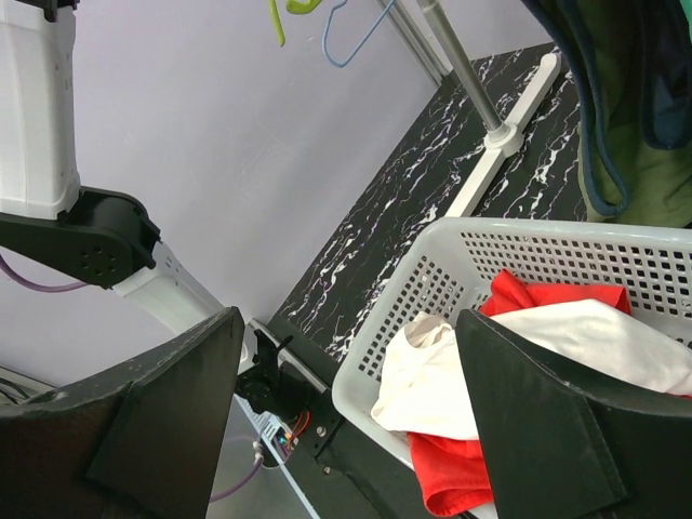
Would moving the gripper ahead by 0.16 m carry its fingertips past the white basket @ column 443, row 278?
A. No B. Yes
A
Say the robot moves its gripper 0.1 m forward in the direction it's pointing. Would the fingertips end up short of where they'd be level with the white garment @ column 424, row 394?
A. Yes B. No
B
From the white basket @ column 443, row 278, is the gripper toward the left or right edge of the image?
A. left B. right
A
